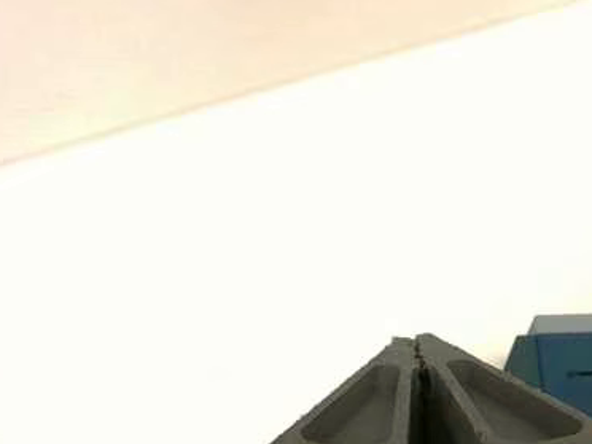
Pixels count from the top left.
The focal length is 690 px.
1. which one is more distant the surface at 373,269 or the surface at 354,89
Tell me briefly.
The surface at 354,89, it's more distant.
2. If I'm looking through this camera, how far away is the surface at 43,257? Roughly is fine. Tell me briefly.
Roughly 54 centimeters.
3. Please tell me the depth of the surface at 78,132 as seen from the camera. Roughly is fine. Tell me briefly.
Maybe 56 centimeters.
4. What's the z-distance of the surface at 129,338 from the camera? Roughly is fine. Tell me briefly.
About 49 centimeters.
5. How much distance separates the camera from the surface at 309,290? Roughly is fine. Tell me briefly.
The depth is 49 centimeters.
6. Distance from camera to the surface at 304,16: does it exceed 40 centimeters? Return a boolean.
True
